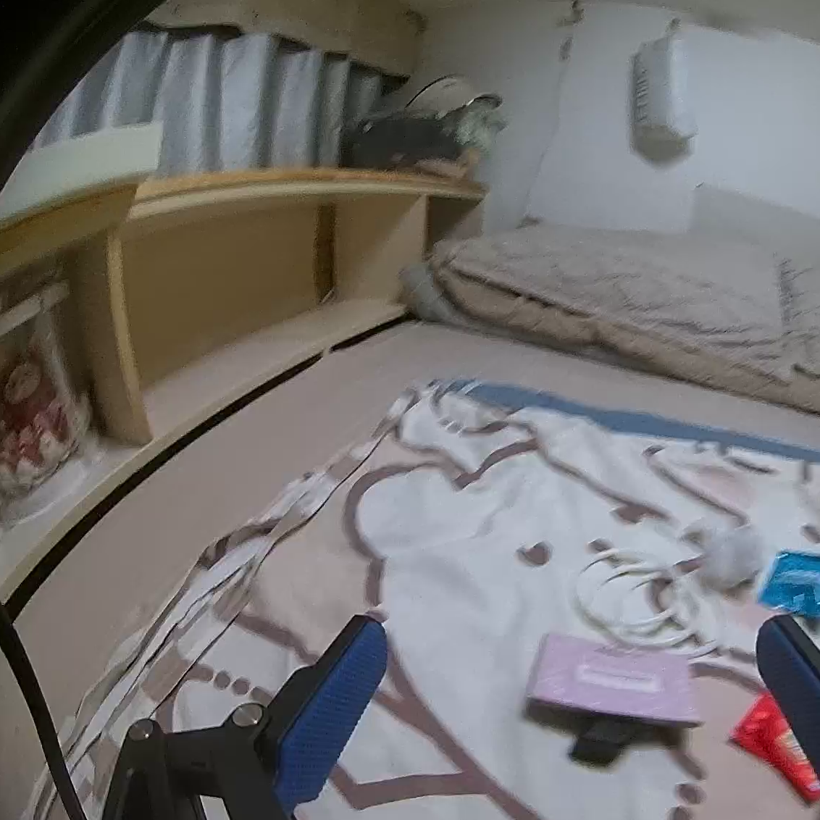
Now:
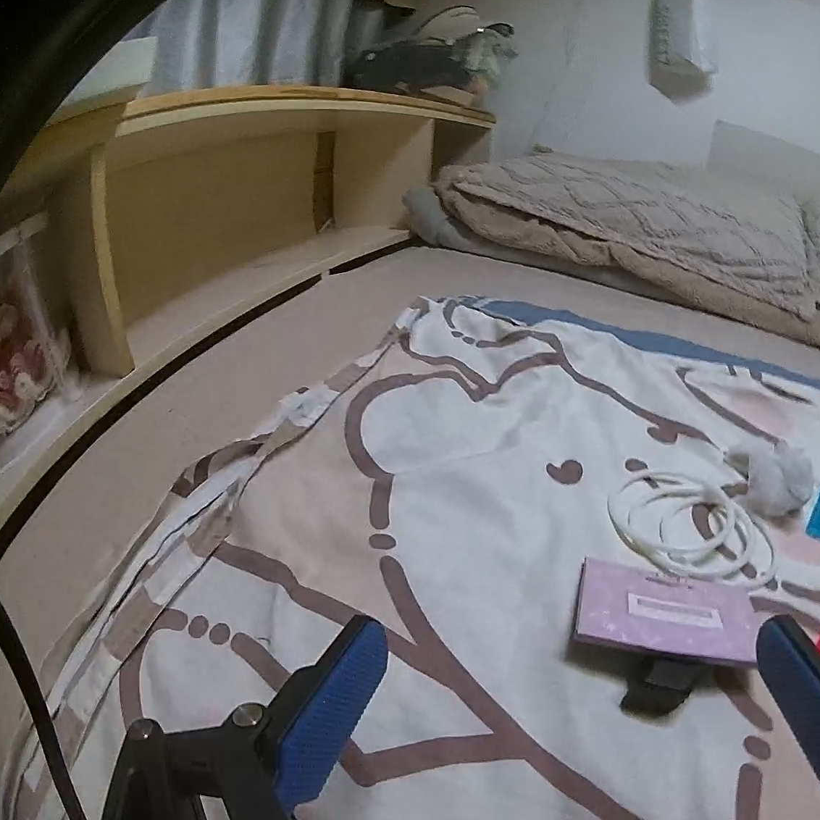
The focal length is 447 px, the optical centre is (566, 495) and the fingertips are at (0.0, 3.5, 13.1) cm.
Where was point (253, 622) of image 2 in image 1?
[269, 679]
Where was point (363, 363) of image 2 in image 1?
[359, 453]
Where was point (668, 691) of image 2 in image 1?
[606, 744]
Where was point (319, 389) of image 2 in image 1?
[321, 477]
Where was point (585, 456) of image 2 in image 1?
[553, 539]
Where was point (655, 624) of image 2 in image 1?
[598, 689]
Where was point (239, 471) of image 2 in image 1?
[254, 550]
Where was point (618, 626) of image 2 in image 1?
[566, 691]
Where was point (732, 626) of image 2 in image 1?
[670, 690]
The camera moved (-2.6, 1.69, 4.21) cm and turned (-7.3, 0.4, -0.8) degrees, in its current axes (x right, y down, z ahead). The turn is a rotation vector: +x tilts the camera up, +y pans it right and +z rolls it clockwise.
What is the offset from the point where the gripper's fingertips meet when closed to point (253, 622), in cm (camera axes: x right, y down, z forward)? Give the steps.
Match in image 1: (269, 679)
Lens distortion: too large to triangulate
Depth ≈ 15.8 cm
Right of the camera ≈ -14.1 cm
Down from the camera ≈ 5.7 cm
From the fingertips = (right, down, depth) - fingertips = (-14.1, 5.7, 15.8) - (0.0, 3.5, 13.1) = (-14.1, 2.2, 2.7) cm
If I closed now, would that point be between the fingertips? no
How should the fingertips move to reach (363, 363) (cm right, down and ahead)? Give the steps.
Match in image 1: (359, 453)
Lens distortion: too large to triangulate
Depth ≈ 29.3 cm
Right of the camera ≈ -14.9 cm
Down from the camera ≈ -9.7 cm
From the fingertips = (right, down, depth) - fingertips = (-14.9, -9.7, 29.3) - (0.0, 3.5, 13.1) = (-14.9, -13.2, 16.2) cm
If I closed now, would that point be between the fingertips? no
